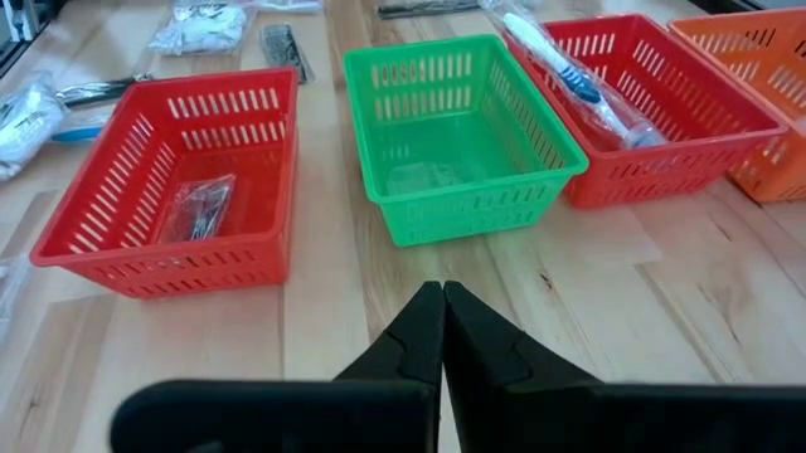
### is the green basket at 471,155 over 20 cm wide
no

